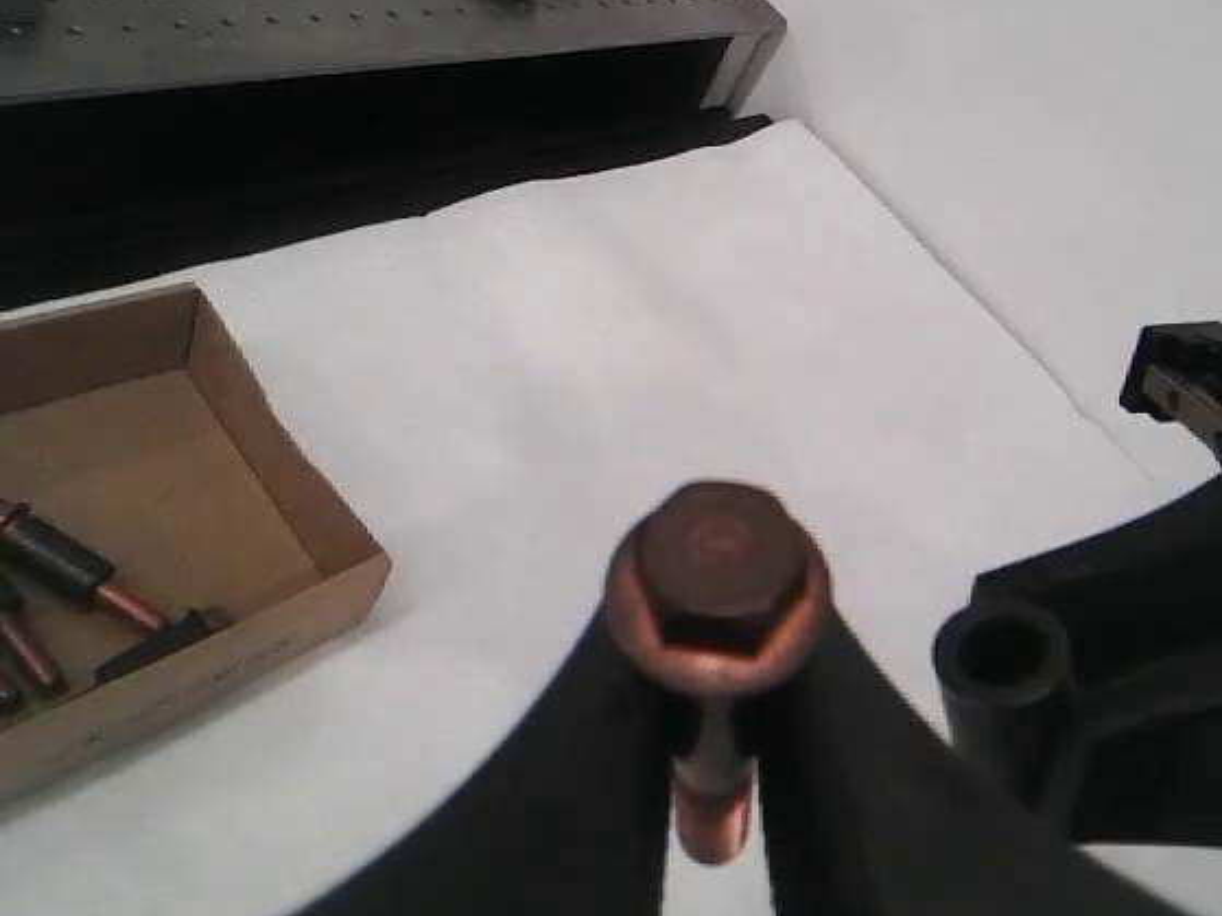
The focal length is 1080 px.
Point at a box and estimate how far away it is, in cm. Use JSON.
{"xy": [143, 442], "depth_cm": 44.7}
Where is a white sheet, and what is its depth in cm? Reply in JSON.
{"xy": [512, 366], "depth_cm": 57.3}
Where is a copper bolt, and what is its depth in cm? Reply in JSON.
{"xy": [715, 606], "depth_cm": 8.3}
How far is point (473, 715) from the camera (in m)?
0.44
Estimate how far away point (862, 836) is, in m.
0.07
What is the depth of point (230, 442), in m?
0.47
